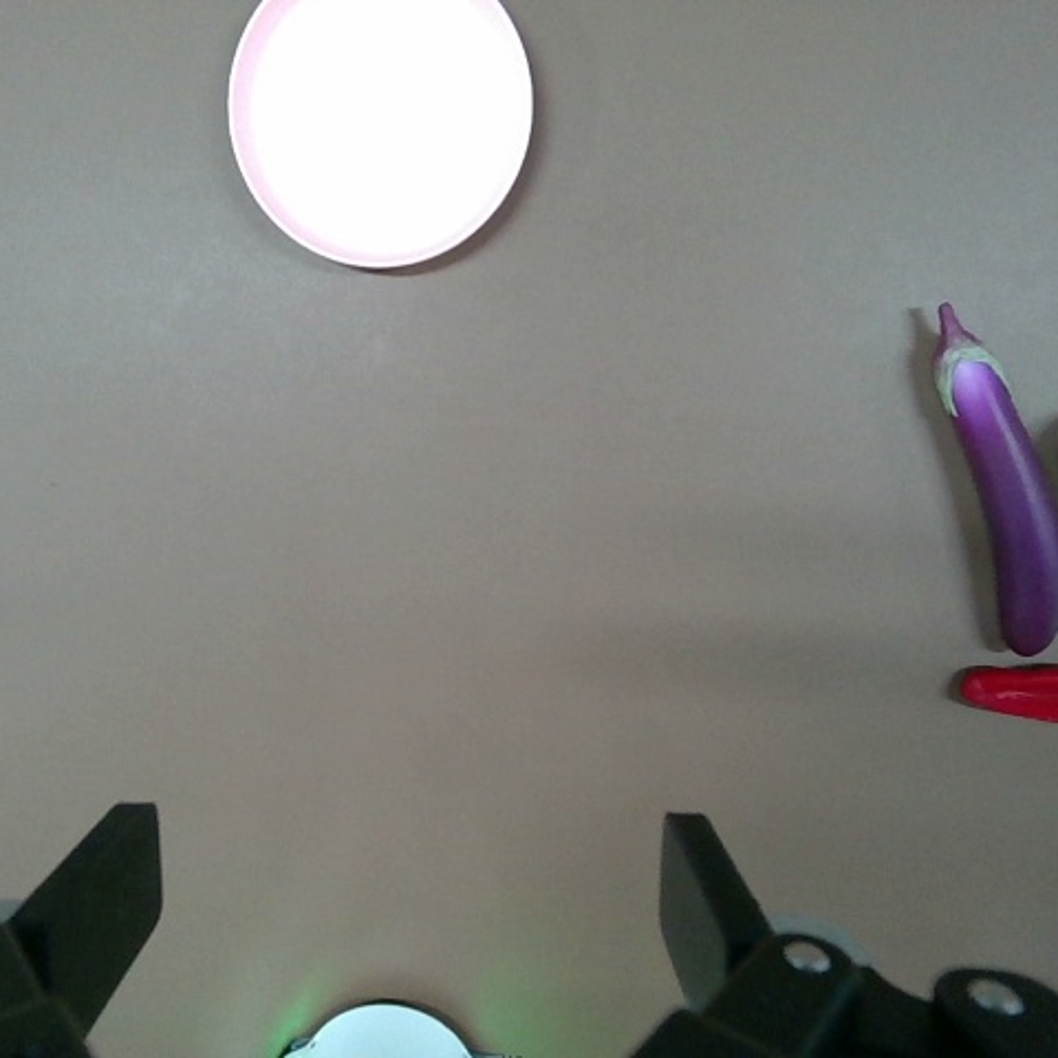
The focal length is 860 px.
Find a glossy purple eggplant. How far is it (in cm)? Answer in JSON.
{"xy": [1015, 494], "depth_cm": 55.6}
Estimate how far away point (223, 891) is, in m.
0.685
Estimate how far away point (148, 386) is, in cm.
61.6
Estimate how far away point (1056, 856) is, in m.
0.639
